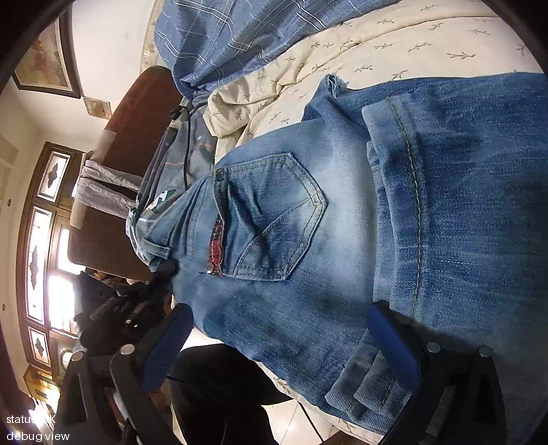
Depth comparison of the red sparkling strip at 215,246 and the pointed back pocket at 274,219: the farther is the red sparkling strip.
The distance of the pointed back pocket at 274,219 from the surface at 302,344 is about 9.6 centimetres.
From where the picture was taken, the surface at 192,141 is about 46.0 centimetres away.
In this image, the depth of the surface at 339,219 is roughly 12.7 centimetres.
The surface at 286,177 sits 16.5 centimetres from the camera.
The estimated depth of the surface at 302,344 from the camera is 12.3 centimetres.
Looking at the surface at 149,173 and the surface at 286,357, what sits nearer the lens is the surface at 286,357.
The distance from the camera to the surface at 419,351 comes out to 6.6 centimetres.
